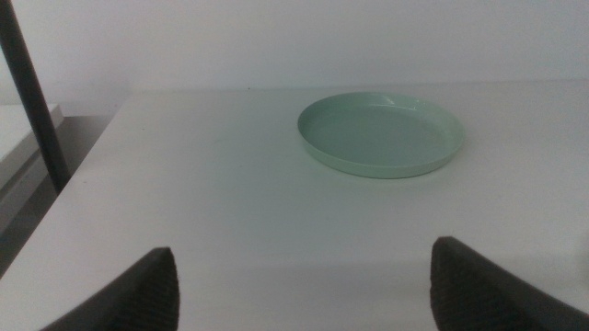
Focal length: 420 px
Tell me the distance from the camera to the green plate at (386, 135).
49.8 cm
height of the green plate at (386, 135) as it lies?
1.8 cm
